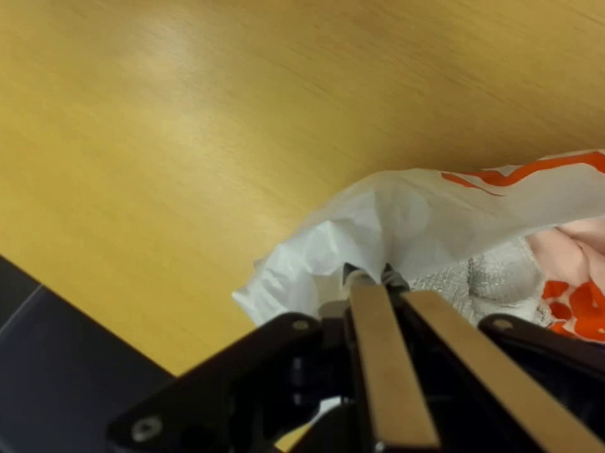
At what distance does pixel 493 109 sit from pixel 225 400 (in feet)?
1.203

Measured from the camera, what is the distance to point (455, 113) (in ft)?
1.306

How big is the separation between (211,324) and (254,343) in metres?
0.530

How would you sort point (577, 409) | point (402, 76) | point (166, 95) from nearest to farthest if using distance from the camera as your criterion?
point (577, 409) < point (402, 76) < point (166, 95)

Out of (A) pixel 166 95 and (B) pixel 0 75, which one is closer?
(A) pixel 166 95

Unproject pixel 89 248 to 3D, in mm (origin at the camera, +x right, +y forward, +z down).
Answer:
(-309, 658, 31)

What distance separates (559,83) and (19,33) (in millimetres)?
596

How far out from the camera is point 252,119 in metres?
0.477

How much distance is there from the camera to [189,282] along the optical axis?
0.601 metres

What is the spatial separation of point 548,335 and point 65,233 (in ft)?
2.240

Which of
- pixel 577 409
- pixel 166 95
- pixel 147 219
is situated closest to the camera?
pixel 577 409

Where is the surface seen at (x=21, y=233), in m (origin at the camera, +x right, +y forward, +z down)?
(-0.442, 0.710, 0.010)

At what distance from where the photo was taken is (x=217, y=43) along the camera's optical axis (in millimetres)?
462

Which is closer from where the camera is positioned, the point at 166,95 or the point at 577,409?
the point at 577,409

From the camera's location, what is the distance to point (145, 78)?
1.680 feet

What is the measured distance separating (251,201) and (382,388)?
0.438m

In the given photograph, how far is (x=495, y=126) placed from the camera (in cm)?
38.9

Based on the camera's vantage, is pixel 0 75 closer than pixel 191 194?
No

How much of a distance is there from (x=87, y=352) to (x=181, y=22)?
0.549 metres

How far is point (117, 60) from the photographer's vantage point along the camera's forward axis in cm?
51.8

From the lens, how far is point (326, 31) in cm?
41.5

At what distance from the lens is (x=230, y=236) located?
1.790 ft

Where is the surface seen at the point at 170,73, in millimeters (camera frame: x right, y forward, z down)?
(-143, 497, -166)
